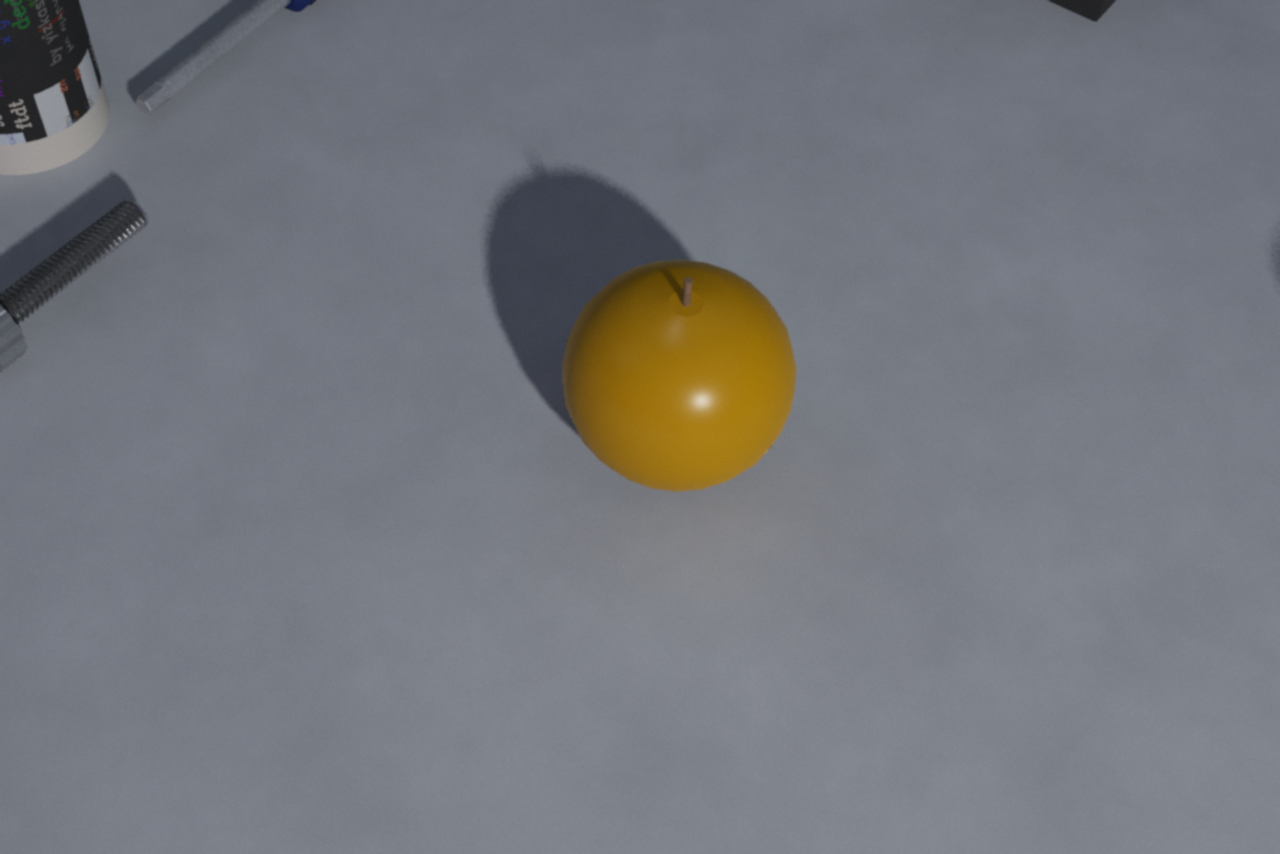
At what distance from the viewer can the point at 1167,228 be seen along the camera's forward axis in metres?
0.595

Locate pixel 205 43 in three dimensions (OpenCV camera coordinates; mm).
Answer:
(-169, -149, 614)

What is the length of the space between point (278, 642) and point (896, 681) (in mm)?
185

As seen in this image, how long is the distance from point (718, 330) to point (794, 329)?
95mm

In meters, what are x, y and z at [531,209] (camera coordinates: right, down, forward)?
(-0.040, -0.081, 0.587)

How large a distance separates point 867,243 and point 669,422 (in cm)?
15.5

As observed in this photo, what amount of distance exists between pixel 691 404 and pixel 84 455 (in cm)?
20.0

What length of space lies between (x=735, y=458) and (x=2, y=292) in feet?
0.825

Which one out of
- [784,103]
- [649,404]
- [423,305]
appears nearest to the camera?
[649,404]

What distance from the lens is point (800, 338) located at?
1.816 feet

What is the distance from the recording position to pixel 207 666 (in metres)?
0.466

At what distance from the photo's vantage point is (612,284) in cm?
48.8

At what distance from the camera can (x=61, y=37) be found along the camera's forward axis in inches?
21.95

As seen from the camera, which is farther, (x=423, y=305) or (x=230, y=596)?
(x=423, y=305)

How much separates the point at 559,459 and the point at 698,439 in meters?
0.067

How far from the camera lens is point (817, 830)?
443 millimetres

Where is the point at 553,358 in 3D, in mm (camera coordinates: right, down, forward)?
(-30, -23, 543)

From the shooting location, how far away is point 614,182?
597 millimetres

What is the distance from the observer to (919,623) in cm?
48.5

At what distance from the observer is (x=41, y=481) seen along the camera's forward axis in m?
0.504

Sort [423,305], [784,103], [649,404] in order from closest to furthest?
[649,404] < [423,305] < [784,103]

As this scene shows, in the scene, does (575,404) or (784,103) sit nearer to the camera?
(575,404)
